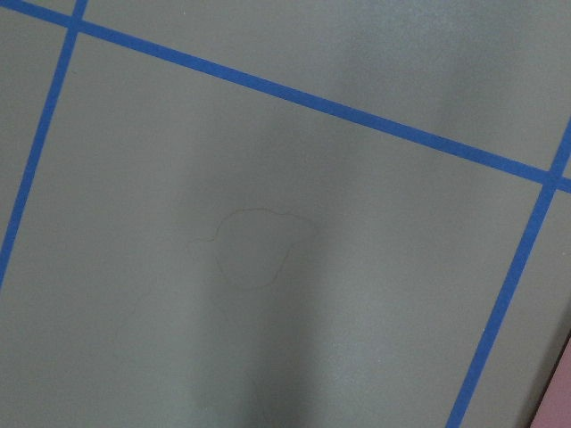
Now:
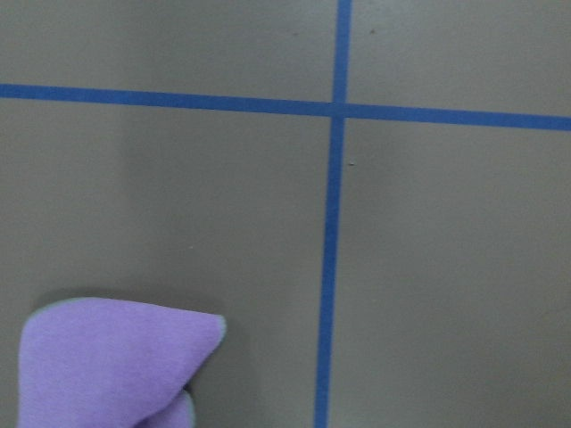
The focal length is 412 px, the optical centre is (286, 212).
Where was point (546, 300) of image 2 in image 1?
[201, 229]
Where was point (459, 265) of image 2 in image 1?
[138, 179]
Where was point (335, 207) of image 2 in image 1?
[53, 104]
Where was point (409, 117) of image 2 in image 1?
[127, 43]
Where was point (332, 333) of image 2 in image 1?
[28, 206]
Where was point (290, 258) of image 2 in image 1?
[10, 136]
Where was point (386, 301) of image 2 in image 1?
[74, 193]
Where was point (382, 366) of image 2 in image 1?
[59, 245]
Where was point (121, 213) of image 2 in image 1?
out of view
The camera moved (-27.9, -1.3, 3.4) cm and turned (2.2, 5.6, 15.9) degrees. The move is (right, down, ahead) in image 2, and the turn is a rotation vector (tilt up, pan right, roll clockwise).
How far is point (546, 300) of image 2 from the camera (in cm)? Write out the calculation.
Same point in image 1: (201, 229)
Lens distortion: small
Without the rotation = (201, 229) rotated by (-2.2, -5.6, -15.9) degrees = (169, 274)
Disparity in x = 169 - 546 = -377 px
Pixels from centre = 169 - 286 = -117 px
Depth = (focal length * move right - pixels from centre * move ahead) / disparity = (412 * (-27.9) - (-117) * 3.4) / (-377) = (-11494.8 - (-397.8)) / (-377) = -11097 / (-377) = 29.4 cm
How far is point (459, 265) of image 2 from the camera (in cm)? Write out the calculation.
Same point in image 1: (138, 179)
Lens distortion: small
Without the rotation = (138, 179) rotated by (-2.2, -5.6, -15.9) degrees = (90, 243)
Disparity in x = 90 - 459 = -369 px
Pixels from centre = 90 - 286 = -196 px
Depth = (focal length * move right - pixels from centre * move ahead) / disparity = (412 * (-27.9) - (-196) * 3.4) / (-369) = (-11494.8 - (-666.4)) / (-369) = -10828.4 / (-369) = 29.3 cm
